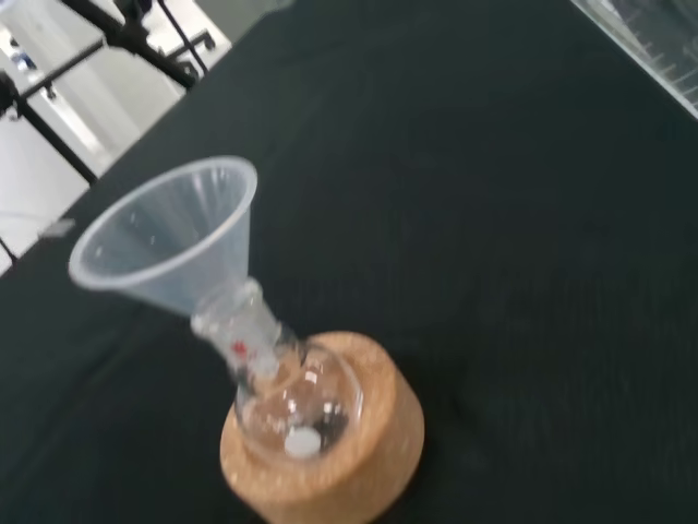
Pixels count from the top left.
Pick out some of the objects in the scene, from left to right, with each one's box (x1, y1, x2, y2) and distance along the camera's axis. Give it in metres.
clear plastic funnel: [69, 157, 256, 317]; 0.237 m
cork ring stand: [220, 332, 424, 524]; 0.239 m

